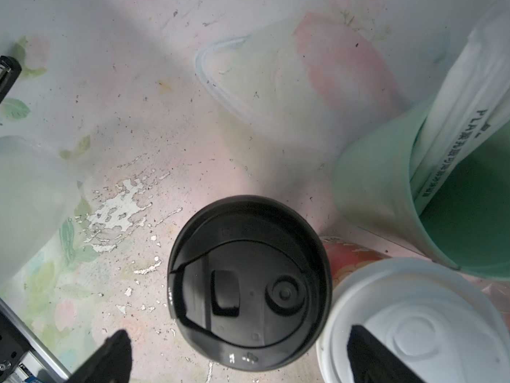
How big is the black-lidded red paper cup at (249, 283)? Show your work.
Actual size ≈ 7.9 cm
Edges: (167, 283), (331, 283)
Size in pixels = 331 − 167 = 164 px
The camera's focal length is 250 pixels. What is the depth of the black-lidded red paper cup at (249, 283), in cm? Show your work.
Depth = focal length × actual size ÷ size in pixels = 250 × 7.9 ÷ 164 = 12.0 cm
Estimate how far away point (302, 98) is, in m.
0.292
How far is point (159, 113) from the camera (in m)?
0.317
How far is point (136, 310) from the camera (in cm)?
33.0
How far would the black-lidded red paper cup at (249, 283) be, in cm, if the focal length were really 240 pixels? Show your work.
Depth = focal length × actual size ÷ size in pixels = 240 × 7.9 ÷ 164 = 11.6 cm
